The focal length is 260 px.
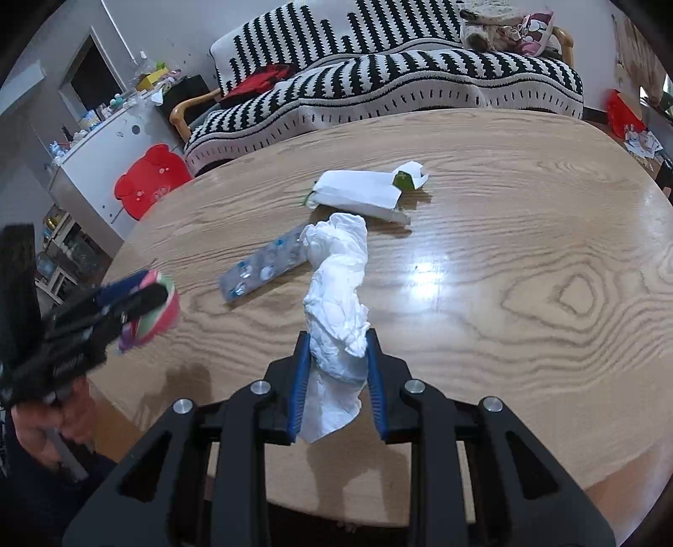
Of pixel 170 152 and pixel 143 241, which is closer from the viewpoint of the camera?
pixel 143 241

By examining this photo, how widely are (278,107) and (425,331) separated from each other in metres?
0.88

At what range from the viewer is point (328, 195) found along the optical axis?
254 mm

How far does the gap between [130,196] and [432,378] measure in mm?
1188

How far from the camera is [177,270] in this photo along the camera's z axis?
0.33 m

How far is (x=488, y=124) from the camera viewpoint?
0.988ft

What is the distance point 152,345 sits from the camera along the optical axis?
0.26 m

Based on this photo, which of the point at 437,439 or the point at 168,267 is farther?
the point at 168,267

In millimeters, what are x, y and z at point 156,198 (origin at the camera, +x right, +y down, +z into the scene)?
(-780, -333, 871)

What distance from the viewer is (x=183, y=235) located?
383 millimetres

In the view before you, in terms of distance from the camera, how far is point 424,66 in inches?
22.13

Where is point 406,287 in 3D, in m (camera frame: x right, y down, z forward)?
(0.054, 0.009, 0.197)

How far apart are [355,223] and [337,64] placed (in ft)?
3.86

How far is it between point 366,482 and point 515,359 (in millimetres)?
126

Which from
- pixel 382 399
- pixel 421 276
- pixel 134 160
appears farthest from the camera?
pixel 134 160

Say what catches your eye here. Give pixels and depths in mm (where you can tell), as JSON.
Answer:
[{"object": "black-and-white striped sofa", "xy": [379, 67], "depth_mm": 621}, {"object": "white cabinet", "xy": [97, 147]}, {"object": "silver blister pack", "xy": [266, 269], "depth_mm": 237}, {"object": "twisted white tissue", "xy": [336, 306], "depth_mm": 113}, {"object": "crumpled white-and-green paper bag", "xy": [362, 195], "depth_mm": 239}]

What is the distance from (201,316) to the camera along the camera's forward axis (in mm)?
253

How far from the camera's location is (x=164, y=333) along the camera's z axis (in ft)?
0.85
